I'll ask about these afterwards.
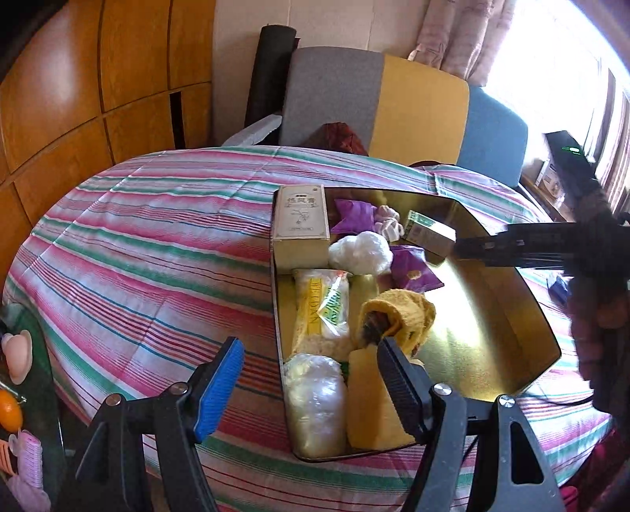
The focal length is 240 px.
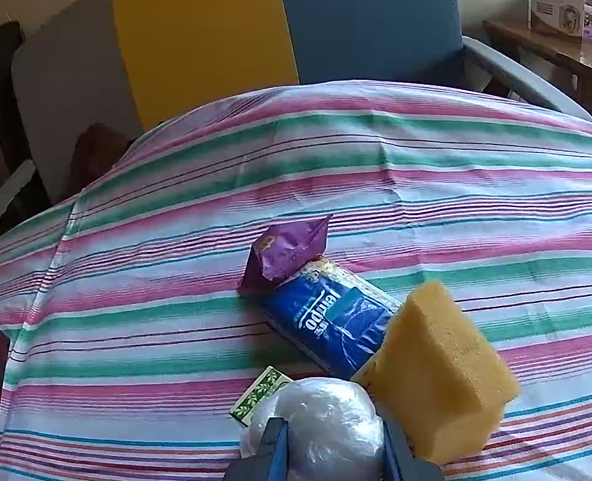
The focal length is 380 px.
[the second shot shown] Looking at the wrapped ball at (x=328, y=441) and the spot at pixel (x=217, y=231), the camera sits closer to the wrapped ball at (x=328, y=441).
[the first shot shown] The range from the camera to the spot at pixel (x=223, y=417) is 15.1 cm.
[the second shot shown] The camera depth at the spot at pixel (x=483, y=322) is 19.8 cm.
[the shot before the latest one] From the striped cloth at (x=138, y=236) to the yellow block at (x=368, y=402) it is 34.1 cm.
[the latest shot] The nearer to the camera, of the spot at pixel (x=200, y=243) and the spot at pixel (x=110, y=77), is the spot at pixel (x=200, y=243).
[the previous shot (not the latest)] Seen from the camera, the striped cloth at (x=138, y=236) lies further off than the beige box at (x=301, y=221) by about 5.3 cm.
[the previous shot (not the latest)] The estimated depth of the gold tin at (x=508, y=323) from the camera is 21.8 cm.
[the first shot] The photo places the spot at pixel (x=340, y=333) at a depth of 18.2 cm.
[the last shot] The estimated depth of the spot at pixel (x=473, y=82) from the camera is 74.9 cm.
